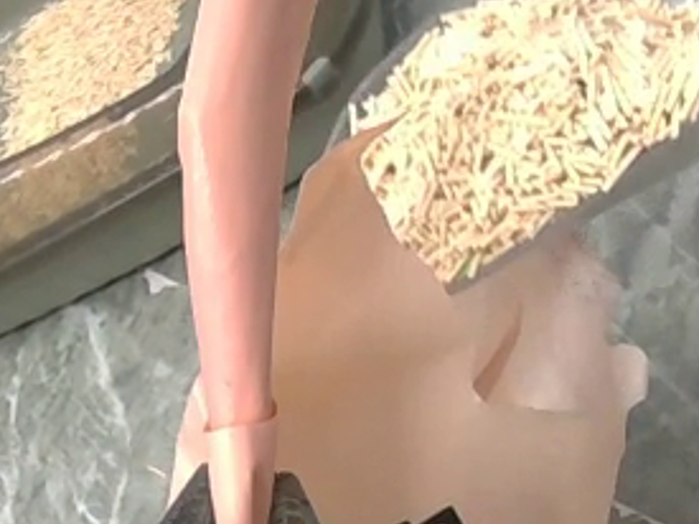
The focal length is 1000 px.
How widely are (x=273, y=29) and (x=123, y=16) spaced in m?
0.488

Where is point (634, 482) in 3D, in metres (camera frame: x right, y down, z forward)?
(0.094, 0.073, 0.329)

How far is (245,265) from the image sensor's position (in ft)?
0.380

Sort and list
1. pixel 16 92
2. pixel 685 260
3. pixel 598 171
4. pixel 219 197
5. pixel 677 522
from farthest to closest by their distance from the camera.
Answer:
pixel 16 92
pixel 685 260
pixel 677 522
pixel 598 171
pixel 219 197

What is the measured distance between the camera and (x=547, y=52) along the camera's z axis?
20.2cm

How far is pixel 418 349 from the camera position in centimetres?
17.4

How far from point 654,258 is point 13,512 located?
0.301 metres

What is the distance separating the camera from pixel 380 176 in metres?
0.197

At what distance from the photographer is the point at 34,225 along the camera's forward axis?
0.422m

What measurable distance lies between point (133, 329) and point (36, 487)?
0.283 ft

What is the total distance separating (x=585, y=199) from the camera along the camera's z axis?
0.635 feet

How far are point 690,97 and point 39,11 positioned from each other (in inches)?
20.07

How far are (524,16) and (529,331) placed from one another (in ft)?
0.210

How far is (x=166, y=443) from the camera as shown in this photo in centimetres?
42.4

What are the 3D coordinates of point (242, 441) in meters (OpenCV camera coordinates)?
(-0.013, 0.021, 0.116)

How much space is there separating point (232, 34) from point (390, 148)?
89 millimetres

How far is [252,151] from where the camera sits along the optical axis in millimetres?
114

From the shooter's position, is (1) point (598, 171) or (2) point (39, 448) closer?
(1) point (598, 171)

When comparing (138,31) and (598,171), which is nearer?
(598,171)

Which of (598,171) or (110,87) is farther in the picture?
(110,87)

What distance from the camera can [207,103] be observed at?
4.46 inches

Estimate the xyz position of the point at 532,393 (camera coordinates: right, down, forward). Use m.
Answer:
(0.034, 0.025, 0.188)

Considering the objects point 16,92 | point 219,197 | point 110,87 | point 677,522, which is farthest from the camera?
point 16,92
